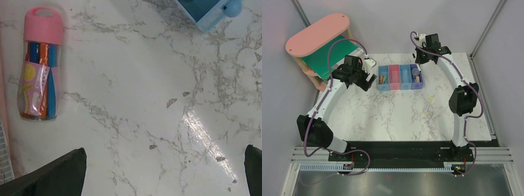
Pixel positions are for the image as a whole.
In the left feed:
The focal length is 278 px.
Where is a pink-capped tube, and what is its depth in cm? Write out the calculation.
Pixel: (41, 63)
Edges: (36, 119), (46, 7)
Apparent size = √((46 − 36)² + (119 − 7)²) = 112 px
Physical size ≈ 13.3 cm
Distance from the camera = focal length × physical size / apparent size = 278 × 13.3 / 112 = 33.0 cm
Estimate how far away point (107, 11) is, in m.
0.333
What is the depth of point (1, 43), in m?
0.365
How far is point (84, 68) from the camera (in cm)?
35.1
